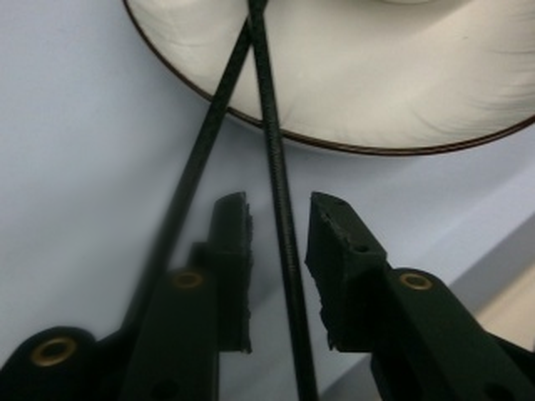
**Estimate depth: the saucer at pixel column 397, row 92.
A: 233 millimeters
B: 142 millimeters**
B

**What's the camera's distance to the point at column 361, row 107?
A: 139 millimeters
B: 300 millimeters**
A

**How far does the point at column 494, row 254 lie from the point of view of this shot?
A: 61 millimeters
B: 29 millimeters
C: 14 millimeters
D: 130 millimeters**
D

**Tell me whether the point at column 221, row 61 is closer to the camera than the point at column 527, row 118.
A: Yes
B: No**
B

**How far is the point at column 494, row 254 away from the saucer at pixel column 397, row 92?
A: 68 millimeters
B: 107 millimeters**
A

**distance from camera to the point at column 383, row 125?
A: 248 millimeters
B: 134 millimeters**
B

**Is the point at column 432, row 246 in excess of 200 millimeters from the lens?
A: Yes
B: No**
B

